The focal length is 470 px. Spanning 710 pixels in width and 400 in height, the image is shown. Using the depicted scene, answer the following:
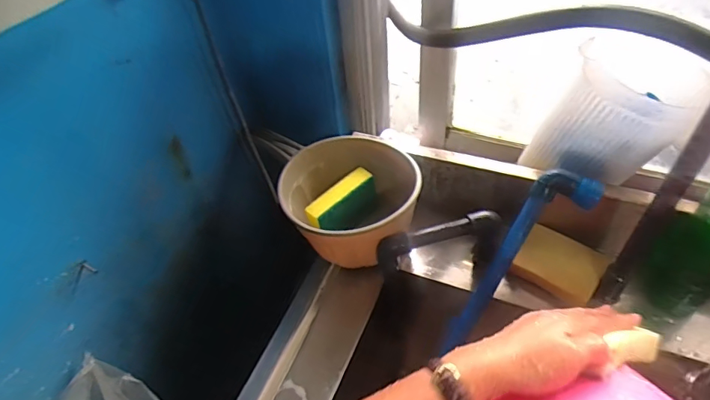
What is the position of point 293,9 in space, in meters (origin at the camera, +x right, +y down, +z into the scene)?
(-0.072, -0.226, 0.559)

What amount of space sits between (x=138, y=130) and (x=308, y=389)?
34.7 centimetres

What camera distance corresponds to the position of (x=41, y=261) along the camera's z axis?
1.520 ft

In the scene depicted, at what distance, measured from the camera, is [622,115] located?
472 millimetres

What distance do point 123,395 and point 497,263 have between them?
472 mm

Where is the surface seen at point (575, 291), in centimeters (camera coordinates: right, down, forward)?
(26.2, 10.9, 55.9)

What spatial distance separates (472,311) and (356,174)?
230 millimetres

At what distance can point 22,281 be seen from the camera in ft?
1.486

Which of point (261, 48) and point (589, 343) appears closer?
point (589, 343)

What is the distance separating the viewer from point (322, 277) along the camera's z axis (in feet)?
2.050

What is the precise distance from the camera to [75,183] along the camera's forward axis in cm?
46.3

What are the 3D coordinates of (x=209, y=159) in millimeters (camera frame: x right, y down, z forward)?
(-194, -54, 629)

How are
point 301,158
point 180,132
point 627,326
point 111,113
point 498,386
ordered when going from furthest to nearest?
point 301,158
point 180,132
point 111,113
point 627,326
point 498,386

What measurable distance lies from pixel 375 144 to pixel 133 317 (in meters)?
0.385

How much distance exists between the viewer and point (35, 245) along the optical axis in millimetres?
445

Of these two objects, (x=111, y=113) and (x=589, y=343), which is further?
(x=111, y=113)

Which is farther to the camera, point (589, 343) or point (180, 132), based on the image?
point (180, 132)

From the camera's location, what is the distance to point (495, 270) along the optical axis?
0.577 metres

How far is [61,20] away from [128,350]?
389 millimetres

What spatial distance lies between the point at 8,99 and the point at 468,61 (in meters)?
0.531

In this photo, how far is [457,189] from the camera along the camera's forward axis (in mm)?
632

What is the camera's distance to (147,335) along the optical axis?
0.610 m

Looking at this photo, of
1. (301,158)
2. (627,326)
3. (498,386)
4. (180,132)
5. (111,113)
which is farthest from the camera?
(301,158)
